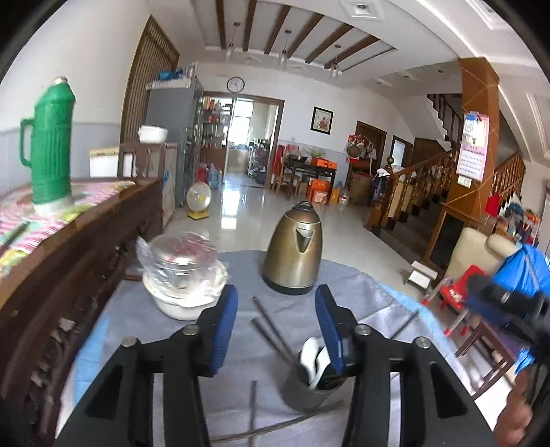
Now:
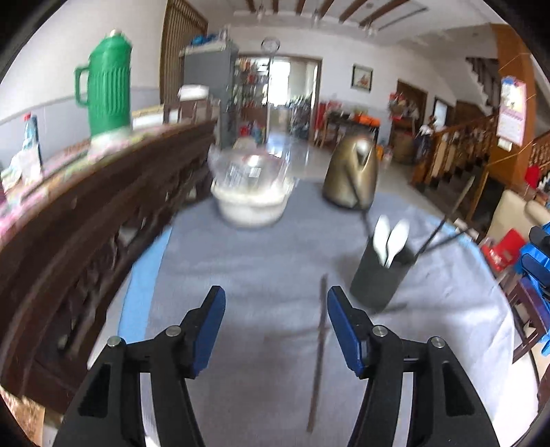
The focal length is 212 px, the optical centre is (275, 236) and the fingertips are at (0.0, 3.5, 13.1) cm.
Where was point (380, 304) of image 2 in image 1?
[311, 409]
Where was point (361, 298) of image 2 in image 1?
[291, 405]
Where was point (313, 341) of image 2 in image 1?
[243, 443]
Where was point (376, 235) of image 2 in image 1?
[304, 353]
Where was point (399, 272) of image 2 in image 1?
[326, 393]
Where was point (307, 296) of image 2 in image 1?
[236, 405]
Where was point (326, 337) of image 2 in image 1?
[256, 439]
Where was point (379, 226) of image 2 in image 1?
[308, 344]
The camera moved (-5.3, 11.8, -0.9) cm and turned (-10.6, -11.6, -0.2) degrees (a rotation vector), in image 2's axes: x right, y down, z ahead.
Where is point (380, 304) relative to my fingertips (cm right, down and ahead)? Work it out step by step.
Same point in image 1: (311, 409)
Lens distortion: too large to triangulate
Depth by eye ≈ 27.7 cm
Right of the camera ≈ 15.8 cm
Down from the camera ≈ 10.3 cm
Offset = (right, down, depth) − fingertips = (15.8, 10.3, 27.7) − (0.0, 3.5, 13.1) = (15.8, 6.8, 14.6) cm
If I closed now, would that point be between the fingertips? no
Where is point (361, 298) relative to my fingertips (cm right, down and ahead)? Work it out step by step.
Same point in image 1: (291, 405)
Lens distortion: too large to triangulate
Depth by eye ≈ 29.2 cm
Right of the camera ≈ 13.0 cm
Down from the camera ≈ 9.5 cm
Offset = (right, down, depth) − fingertips = (13.0, 9.5, 29.2) − (0.0, 3.5, 13.1) = (13.0, 6.0, 16.1) cm
If I closed now, would that point be between the fingertips? no
